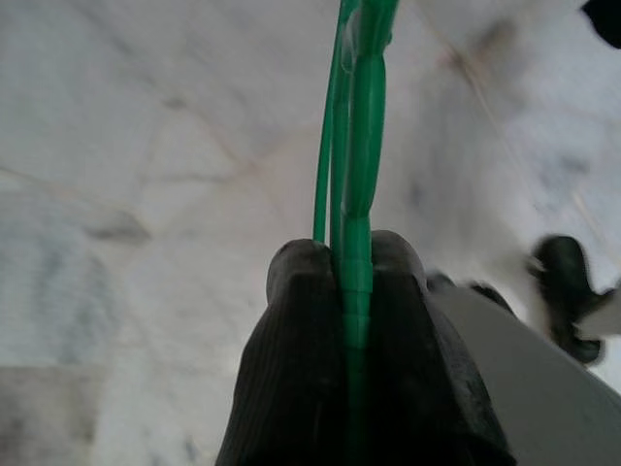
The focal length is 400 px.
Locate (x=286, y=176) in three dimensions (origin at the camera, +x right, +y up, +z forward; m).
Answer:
(-0.044, 0.089, 0.637)

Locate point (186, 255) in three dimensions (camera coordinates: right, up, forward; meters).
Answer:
(-0.215, -0.041, 0.660)

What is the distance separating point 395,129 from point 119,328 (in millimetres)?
574

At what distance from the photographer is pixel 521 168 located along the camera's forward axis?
0.609 m

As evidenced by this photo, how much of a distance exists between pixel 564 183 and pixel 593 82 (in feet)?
0.519

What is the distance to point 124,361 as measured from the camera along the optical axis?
680 mm

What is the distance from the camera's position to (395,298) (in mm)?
64

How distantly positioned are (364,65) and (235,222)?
601 millimetres

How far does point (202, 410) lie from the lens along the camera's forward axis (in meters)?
0.666

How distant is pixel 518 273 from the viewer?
615mm

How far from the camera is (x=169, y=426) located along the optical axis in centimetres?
67.3

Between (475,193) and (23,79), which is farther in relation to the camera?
(23,79)

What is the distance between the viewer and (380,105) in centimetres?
6.4

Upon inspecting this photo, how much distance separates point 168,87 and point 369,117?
0.675m

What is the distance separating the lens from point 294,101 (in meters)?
0.629

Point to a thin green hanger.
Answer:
[357, 145]

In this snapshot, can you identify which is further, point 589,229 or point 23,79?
point 23,79
